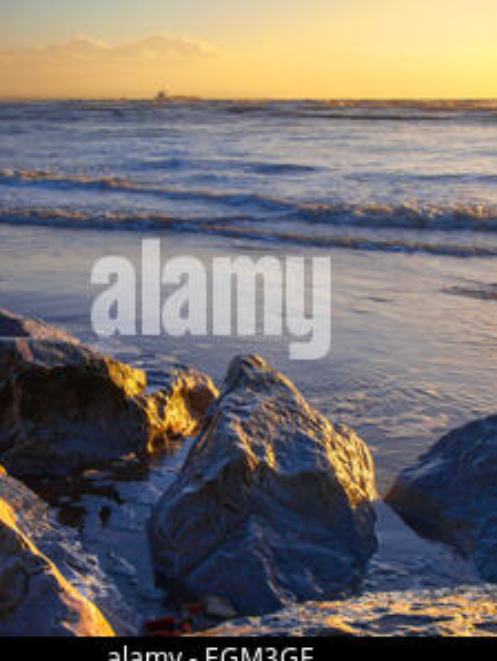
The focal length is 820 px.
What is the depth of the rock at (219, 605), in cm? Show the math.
Edges: (204, 602), (238, 613)
Actual span ≈ 10.5 cm
Apparent span = √((238 - 204)² + (613 - 602)²) = 36 px
Depth = focal length · actual span / apparent span = 820 · 10.5 / 36 = 239.2 cm
